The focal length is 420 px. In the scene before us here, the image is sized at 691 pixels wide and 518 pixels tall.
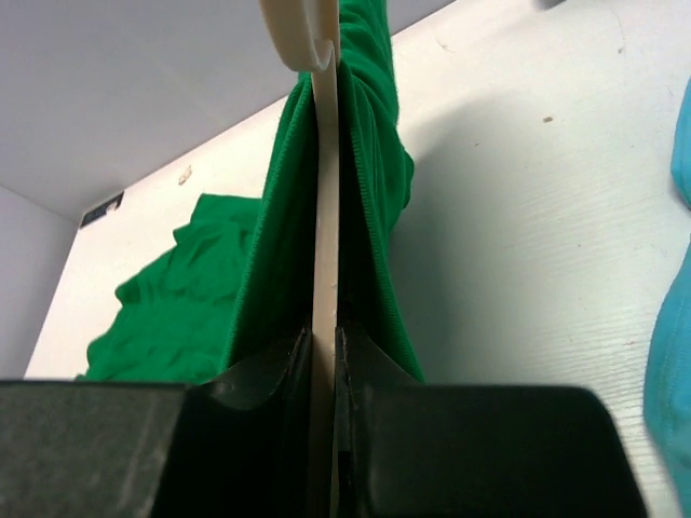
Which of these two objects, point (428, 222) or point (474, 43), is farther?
point (474, 43)

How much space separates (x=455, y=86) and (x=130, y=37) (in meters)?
0.38

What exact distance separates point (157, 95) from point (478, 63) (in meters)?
0.40

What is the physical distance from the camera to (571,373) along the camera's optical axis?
0.24 meters

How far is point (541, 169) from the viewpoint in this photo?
12.10 inches

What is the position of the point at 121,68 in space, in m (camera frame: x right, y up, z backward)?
(-0.276, 0.242, -0.515)

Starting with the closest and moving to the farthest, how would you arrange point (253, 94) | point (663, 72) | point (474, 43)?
1. point (663, 72)
2. point (474, 43)
3. point (253, 94)

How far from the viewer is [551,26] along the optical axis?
36.6cm

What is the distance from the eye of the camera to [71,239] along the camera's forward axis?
0.74 meters

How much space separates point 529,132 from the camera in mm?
328

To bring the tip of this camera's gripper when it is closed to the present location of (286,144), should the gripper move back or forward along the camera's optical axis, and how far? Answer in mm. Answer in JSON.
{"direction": "back", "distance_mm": 31}

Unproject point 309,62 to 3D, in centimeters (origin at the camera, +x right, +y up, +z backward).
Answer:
(-0.8, 4.6, -9.5)

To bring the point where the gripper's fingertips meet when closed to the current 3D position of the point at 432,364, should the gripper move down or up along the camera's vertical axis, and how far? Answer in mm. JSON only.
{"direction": "down", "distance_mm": 50}

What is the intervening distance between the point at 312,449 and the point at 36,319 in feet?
2.40

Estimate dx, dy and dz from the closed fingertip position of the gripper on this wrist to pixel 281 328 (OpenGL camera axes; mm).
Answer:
(-11, -1, 33)

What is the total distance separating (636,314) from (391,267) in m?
0.17

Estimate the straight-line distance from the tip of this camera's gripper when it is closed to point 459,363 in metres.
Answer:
0.16

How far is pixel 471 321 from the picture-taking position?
283mm

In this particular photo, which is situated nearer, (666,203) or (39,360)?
(666,203)

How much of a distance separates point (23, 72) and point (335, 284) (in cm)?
61.3

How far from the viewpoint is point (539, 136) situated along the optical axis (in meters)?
0.32

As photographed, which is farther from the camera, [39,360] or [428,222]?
[39,360]

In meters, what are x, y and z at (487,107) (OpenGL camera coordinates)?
(0.122, 0.136, -0.362)

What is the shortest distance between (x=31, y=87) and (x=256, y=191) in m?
0.33

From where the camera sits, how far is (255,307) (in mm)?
113

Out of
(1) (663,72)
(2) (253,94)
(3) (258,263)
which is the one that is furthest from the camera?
(2) (253,94)

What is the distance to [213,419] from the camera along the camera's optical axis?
41 millimetres
